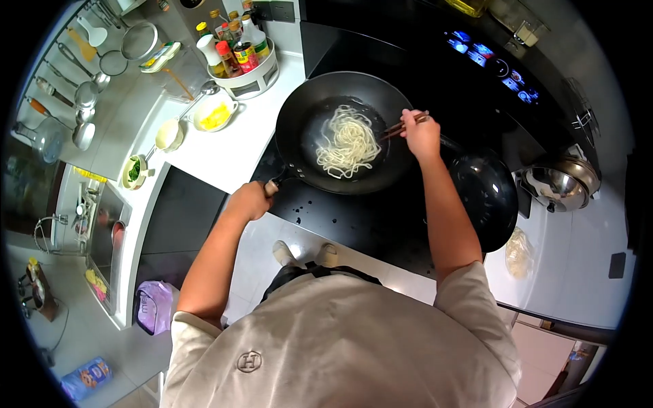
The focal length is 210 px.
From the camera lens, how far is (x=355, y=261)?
137.3 cm

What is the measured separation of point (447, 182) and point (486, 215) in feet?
1.30

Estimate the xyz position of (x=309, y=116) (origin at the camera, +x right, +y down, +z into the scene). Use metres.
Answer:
(-0.038, -0.239, 0.549)

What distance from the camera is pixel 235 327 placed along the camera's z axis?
243 millimetres

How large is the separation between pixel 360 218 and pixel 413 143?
0.31 metres

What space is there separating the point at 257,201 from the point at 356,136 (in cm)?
33.5

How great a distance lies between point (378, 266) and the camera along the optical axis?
1.45m

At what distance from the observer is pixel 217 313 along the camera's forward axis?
0.30 metres

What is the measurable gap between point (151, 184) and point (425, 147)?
91.3 centimetres

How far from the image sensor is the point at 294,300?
31.7 cm

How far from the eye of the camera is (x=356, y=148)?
0.56 meters

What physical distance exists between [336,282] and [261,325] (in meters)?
0.17

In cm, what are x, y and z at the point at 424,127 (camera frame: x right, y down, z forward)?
(19.0, -14.0, 34.2)

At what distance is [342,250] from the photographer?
134.8cm

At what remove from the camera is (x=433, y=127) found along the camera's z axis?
1.116 feet

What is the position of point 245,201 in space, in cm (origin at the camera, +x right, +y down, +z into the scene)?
(-14.7, -0.1, 38.1)

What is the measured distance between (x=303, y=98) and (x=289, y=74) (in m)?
0.28

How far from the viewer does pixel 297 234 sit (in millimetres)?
1388
